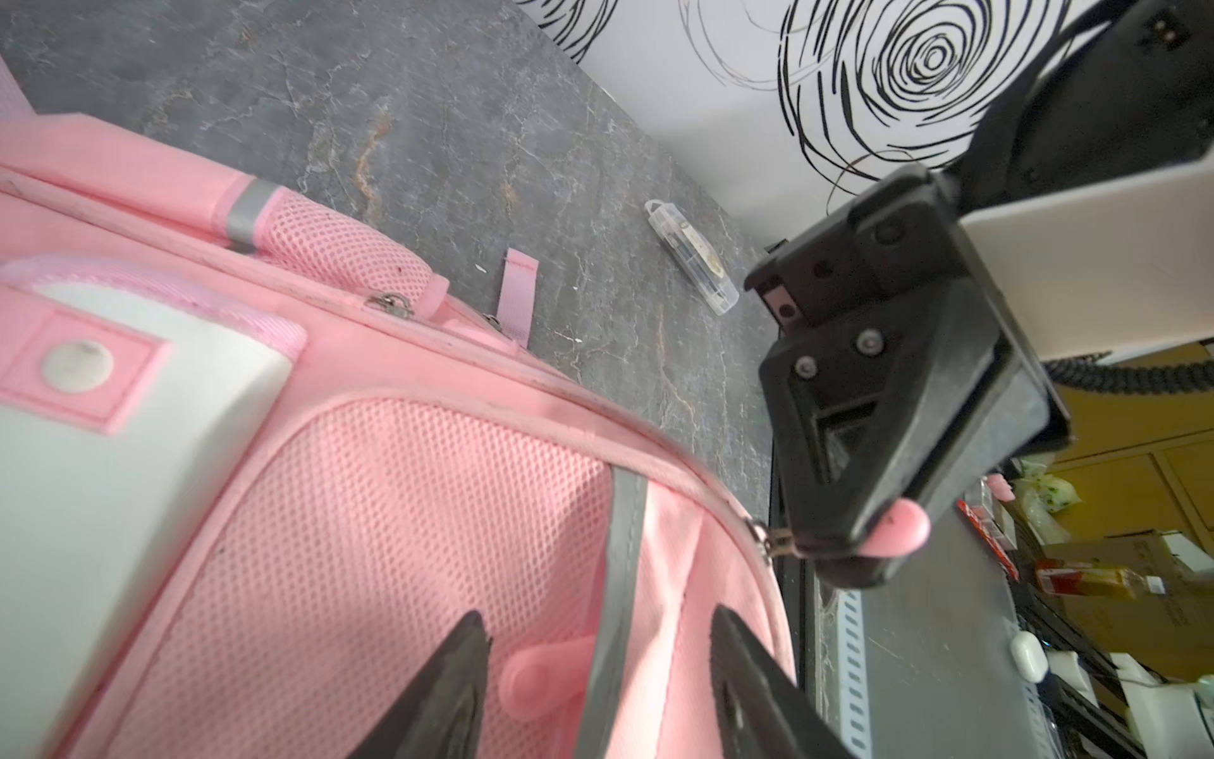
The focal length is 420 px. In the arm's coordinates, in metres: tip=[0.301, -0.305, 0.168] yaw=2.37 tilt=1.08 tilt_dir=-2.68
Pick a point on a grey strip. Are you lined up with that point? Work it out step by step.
Grey strip: at (630, 486)
Spot straight below the gripper: (432, 640)
Gap right in the image ≈ 0.029 m
Gap up in the image ≈ 0.042 m
Image right, in the arm's axes = (cos(yaw), sin(yaw)) = (cos(2.37), sin(2.37)) = (-0.717, 0.697)
Image up, in the arm's axes = (-sin(yaw), cos(yaw)) = (-0.697, -0.717)
Move = gap right × image right + gap up × image up = 0.029 × (-0.717, 0.697) + 0.042 × (-0.697, -0.717) = (-0.050, -0.010) m
Goal = tip + move = (0.301, -0.305) + (-0.050, -0.010) = (0.251, -0.315) m
Length of the move = √((-0.050)² + (-0.010)²) = 0.051 m
Lined up (within 0.02 m)? 0.051 ≥ 0.02, so no
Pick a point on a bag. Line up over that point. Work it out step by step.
Bag: at (250, 404)
Spot straight below the gripper: (432, 640)
Gap right in the image ≈ -0.088 m
Gap up in the image ≈ 0.062 m
Image right, in the arm's axes = (cos(yaw), sin(yaw)) = (cos(2.37), sin(2.37)) = (-0.717, 0.697)
Image up, in the arm's axes = (-sin(yaw), cos(yaw)) = (-0.697, -0.717)
Move = gap right × image right + gap up × image up = -0.088 × (-0.717, 0.697) + 0.062 × (-0.697, -0.717) = (0.020, -0.106) m
Goal = tip + move = (0.301, -0.305) + (0.020, -0.106) = (0.321, -0.411) m
Length of the move = √(0.020² + (-0.106)²) = 0.108 m
Lined up before the move (within 0.02 m)? 0.108 ≥ 0.02, so no
